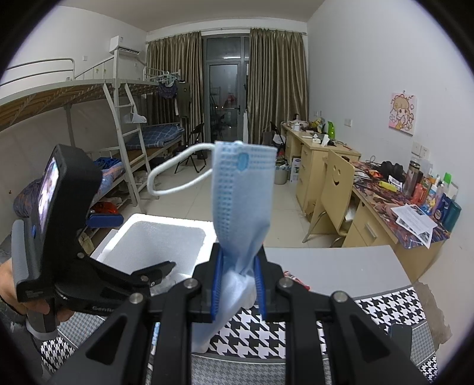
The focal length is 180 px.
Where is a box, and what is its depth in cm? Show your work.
Position in the image: (292, 178)
Endpoints: (292, 182), (296, 157)
Apparent span = sqrt((296 - 292)^2 + (182 - 157)^2) = 25 px
Physical span: about 35.4 cm
Distance = focal length * physical span / apparent span = 180 * 35.4 / 25 = 254.9 cm
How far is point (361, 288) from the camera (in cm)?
32.4
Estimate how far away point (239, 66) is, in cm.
290.3
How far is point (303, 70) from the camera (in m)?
2.686
